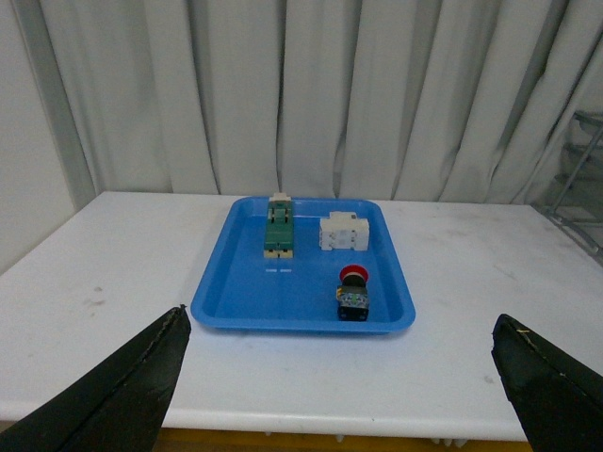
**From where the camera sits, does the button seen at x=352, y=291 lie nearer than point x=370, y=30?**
Yes

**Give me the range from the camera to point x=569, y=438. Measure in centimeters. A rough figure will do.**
Approx. 7 cm

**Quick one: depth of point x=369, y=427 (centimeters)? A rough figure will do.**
Approx. 36 cm

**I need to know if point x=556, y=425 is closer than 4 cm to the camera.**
No

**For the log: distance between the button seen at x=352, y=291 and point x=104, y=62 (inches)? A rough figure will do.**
Approx. 22 in

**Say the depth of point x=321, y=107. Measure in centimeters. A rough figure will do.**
Approx. 65 cm

